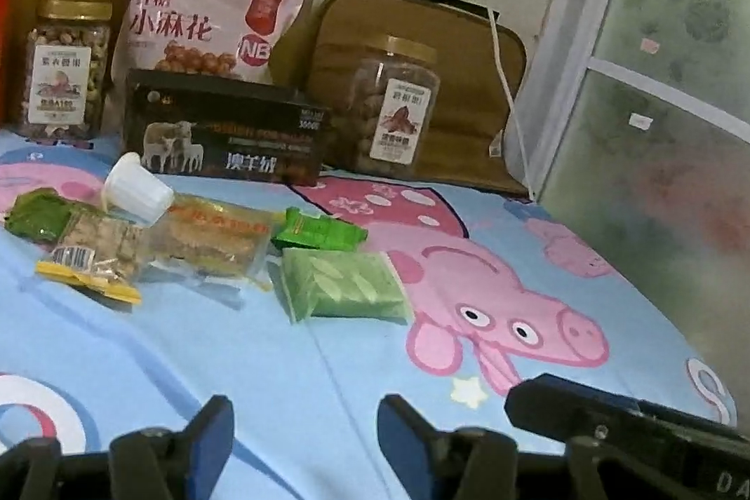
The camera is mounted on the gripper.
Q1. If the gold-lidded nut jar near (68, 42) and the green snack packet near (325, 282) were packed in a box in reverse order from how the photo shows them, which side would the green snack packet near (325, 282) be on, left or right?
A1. left

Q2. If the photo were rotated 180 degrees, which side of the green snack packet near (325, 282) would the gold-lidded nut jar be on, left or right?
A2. right

